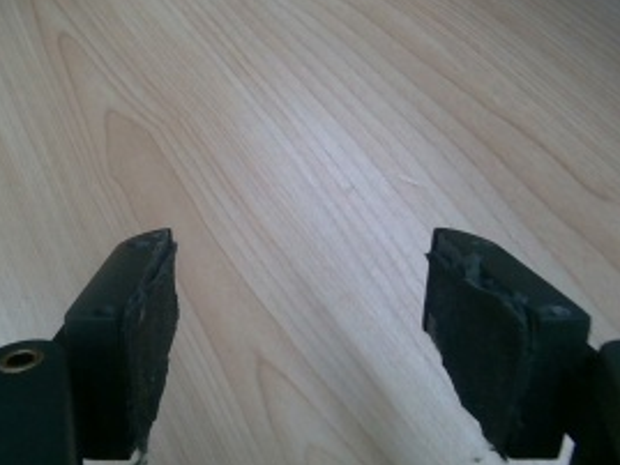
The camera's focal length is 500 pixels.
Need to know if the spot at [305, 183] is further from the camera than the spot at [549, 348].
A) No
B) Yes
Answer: B) Yes
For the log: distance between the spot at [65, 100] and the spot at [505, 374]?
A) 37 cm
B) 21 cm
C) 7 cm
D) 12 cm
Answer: B) 21 cm
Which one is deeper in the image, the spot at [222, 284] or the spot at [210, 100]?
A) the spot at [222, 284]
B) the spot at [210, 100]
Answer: B) the spot at [210, 100]
